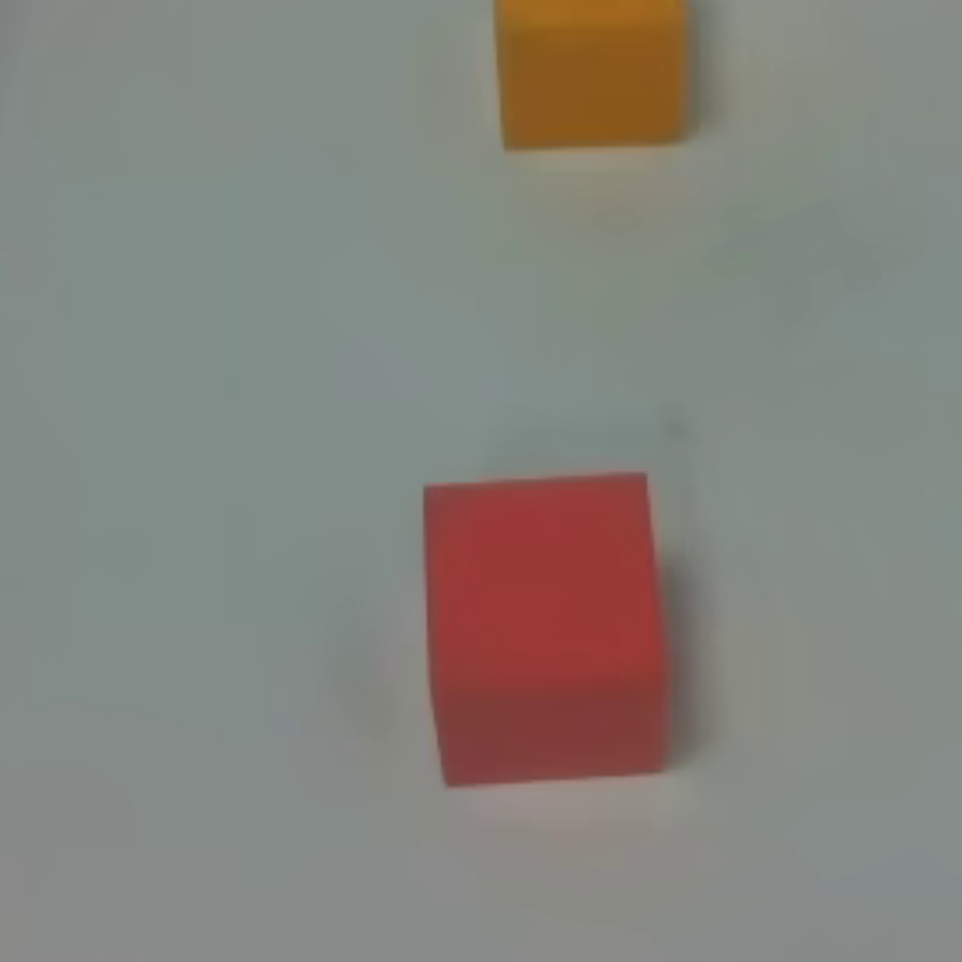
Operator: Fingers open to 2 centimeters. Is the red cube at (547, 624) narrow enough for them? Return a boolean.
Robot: False
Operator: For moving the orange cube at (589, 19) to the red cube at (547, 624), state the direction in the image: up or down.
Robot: Down.
